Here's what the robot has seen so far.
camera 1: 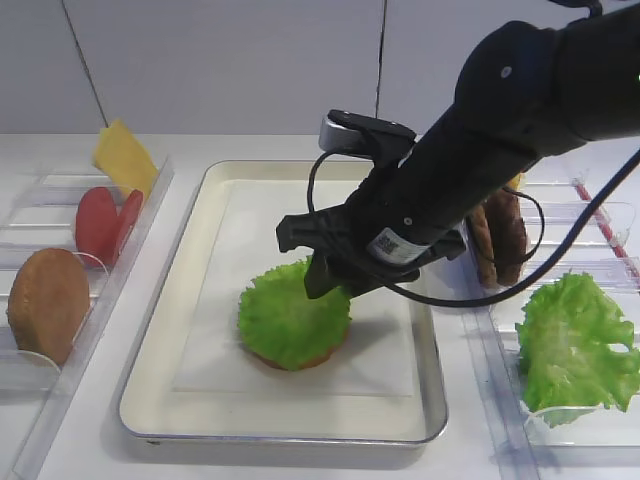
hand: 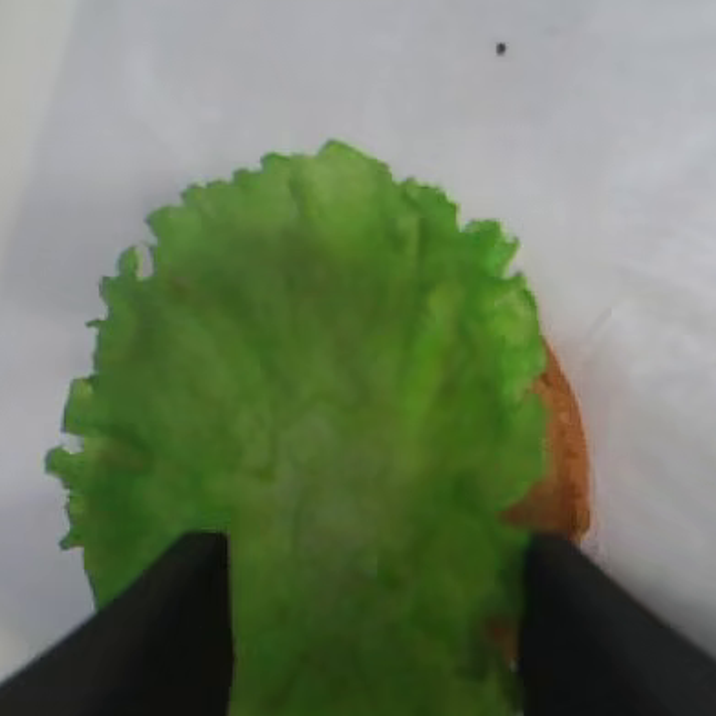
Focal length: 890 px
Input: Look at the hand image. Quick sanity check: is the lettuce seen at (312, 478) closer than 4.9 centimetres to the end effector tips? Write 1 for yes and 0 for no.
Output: 1
